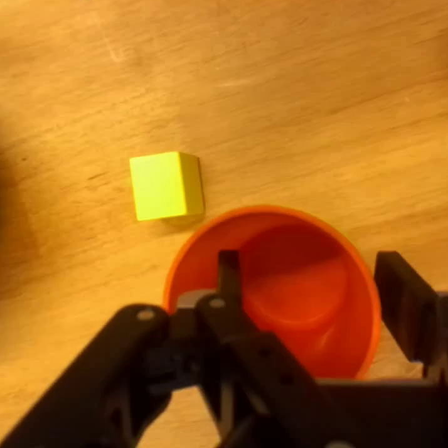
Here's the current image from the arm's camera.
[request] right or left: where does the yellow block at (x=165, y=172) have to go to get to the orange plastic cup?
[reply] Right
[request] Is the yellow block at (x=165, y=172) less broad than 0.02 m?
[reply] No
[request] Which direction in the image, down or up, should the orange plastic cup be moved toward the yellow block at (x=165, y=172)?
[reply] Up
